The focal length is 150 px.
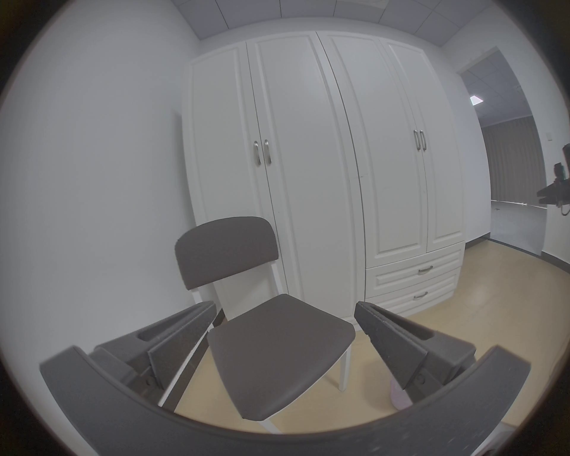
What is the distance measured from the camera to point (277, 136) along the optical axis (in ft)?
1.994

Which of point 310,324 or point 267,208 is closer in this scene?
point 310,324

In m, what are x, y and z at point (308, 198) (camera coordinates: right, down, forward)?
(0.105, -0.129, 0.653)

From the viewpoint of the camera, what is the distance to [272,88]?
56.2 centimetres

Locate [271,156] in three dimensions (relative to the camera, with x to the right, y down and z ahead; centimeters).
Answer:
(-5.6, -30.9, 62.6)

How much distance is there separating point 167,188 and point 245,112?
2.004 feet

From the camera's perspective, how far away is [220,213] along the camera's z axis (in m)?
0.686

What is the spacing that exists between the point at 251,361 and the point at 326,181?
0.695 m

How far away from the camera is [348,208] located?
2.135 ft

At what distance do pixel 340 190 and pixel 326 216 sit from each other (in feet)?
0.429

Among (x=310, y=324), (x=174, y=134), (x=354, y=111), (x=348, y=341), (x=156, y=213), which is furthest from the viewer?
(x=174, y=134)

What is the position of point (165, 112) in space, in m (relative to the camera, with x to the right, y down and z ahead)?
(-0.780, -0.761, 0.698)

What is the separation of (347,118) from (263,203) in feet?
1.799

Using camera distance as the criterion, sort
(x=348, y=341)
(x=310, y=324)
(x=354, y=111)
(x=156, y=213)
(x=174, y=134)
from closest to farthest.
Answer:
(x=348, y=341) < (x=310, y=324) < (x=354, y=111) < (x=156, y=213) < (x=174, y=134)

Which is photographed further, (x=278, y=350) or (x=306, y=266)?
(x=306, y=266)

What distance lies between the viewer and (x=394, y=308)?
0.736 meters

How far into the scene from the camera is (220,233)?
0.517m

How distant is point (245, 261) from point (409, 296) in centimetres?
95.3

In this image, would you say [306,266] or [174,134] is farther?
[174,134]

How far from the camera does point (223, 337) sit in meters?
0.429

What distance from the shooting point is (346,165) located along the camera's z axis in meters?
0.616

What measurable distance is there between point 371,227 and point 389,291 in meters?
0.402

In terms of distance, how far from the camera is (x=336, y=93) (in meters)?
0.550
